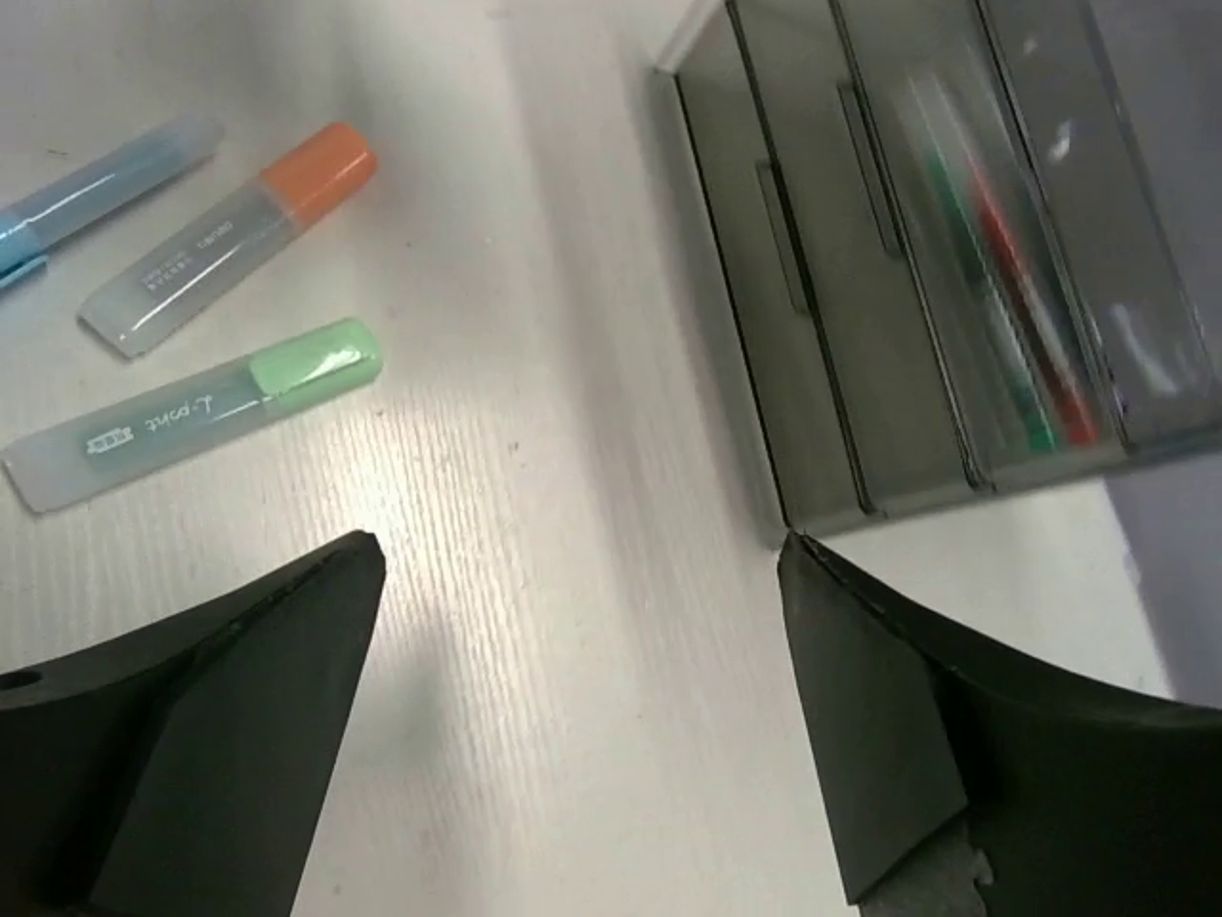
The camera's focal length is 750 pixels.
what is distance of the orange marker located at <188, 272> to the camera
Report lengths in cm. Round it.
25 cm
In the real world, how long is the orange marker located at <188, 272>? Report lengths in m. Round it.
0.12 m
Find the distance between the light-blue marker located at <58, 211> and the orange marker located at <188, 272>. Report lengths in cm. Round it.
4 cm
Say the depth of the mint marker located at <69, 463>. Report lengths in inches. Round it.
9 in
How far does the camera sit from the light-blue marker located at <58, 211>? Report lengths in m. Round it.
0.24 m
